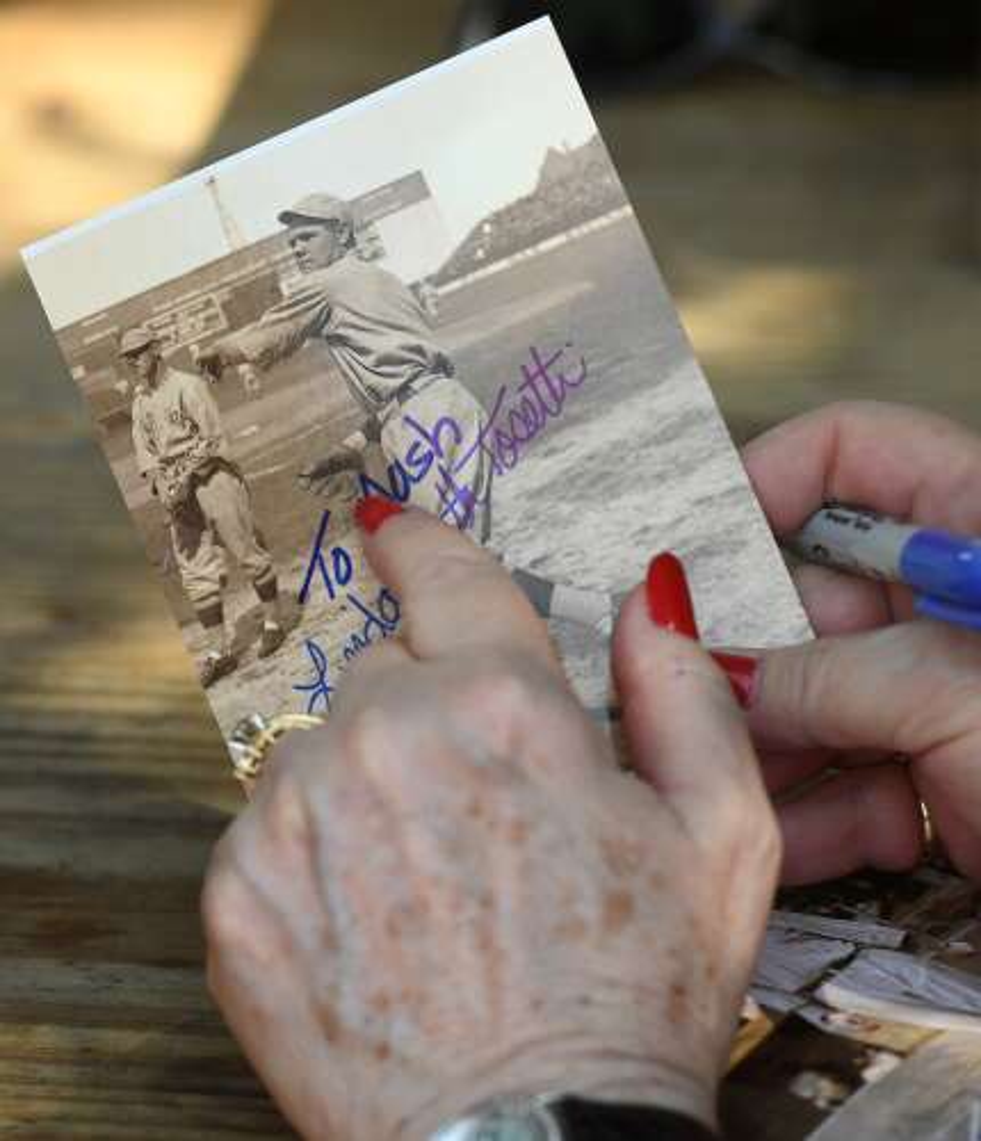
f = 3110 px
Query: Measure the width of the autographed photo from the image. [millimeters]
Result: Around 122 millimeters.
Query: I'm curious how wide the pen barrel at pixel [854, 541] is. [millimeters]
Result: Around 11 millimeters.
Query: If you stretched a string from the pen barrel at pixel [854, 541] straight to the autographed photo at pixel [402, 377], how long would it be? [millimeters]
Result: Around 86 millimeters.
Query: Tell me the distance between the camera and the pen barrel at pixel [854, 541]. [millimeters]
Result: Around 559 millimeters.
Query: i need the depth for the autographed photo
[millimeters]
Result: Around 548 millimeters.
